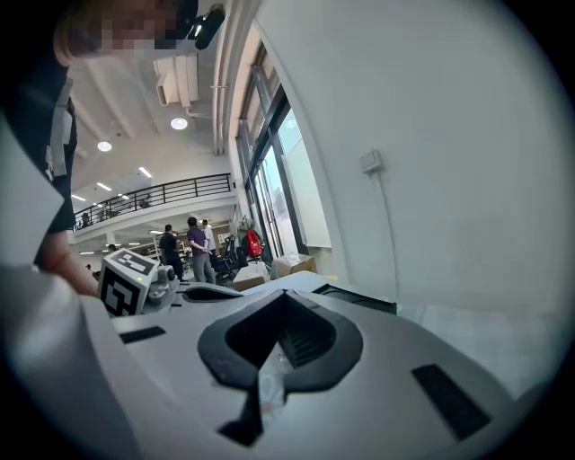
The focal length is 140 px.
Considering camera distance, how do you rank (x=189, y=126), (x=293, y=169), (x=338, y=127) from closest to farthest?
(x=338, y=127), (x=293, y=169), (x=189, y=126)

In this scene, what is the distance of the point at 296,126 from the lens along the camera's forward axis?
1.427 meters

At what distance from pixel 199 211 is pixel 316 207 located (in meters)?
4.275

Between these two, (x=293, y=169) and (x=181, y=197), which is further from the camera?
(x=181, y=197)

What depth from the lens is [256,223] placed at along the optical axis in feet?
11.197

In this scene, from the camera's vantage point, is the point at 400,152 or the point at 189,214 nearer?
the point at 400,152

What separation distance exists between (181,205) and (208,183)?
1183mm

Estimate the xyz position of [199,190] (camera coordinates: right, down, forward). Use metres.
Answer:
(-3.069, -1.235, 4.136)

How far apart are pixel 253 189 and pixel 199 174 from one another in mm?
2563

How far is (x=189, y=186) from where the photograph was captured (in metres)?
3.996

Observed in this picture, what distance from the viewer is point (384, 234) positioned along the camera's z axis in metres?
0.534

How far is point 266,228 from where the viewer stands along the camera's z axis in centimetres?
314.0

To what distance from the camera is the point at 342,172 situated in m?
0.668

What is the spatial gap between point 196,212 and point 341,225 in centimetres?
479.6

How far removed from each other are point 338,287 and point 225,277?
3363mm

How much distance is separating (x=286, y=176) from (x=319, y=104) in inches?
47.06

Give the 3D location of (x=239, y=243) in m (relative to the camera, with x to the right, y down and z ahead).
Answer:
(-1.190, 0.429, 3.223)

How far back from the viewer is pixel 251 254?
3.021 metres

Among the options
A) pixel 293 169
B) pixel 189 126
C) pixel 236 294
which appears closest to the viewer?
pixel 236 294

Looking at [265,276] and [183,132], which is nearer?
[265,276]

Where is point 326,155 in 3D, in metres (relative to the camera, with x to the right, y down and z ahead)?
(0.230, -0.419, 0.735)

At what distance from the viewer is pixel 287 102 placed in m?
1.364

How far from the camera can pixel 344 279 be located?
785mm
